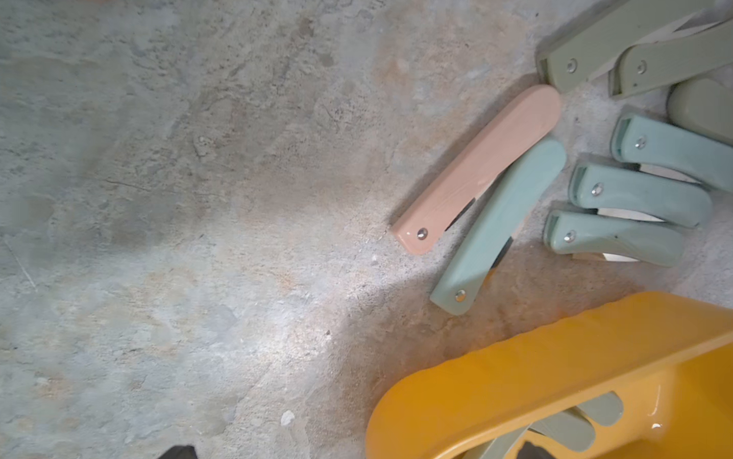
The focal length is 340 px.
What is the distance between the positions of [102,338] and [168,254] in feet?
0.155

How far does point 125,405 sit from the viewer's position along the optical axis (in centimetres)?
15.3

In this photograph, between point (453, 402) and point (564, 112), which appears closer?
point (453, 402)

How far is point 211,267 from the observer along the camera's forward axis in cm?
15.3

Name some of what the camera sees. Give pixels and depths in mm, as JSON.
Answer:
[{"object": "yellow box", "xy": [543, 367], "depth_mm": 157}, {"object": "peach knife", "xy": [477, 170], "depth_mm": 165}]

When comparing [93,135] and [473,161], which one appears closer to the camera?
[93,135]

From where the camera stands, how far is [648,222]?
0.662ft

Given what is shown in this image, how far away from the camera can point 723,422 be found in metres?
0.211

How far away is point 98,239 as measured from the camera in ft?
0.459

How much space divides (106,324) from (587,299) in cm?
26.1

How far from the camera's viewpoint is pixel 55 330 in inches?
5.59

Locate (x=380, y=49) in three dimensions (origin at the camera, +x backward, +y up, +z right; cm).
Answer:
(-15.4, 7.1, 0.5)

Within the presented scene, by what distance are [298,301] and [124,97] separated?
10.5 centimetres

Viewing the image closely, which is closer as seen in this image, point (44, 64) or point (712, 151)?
point (44, 64)

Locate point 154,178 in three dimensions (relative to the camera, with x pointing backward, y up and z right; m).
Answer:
(-0.141, 0.019, -0.087)

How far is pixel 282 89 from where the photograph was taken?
147 mm

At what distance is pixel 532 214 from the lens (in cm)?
19.0

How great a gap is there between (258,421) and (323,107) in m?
0.151
